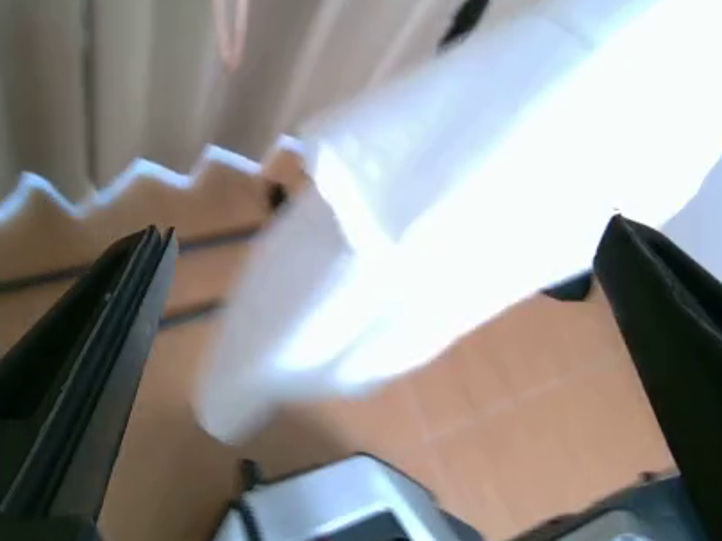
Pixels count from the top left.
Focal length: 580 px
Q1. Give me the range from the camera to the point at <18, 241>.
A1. 1259 millimetres

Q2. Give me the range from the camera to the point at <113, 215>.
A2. 1366 millimetres

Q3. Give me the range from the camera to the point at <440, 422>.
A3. 1450 millimetres

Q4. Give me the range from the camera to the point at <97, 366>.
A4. 154 millimetres

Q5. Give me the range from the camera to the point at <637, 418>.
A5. 1684 millimetres

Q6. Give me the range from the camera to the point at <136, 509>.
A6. 1128 millimetres

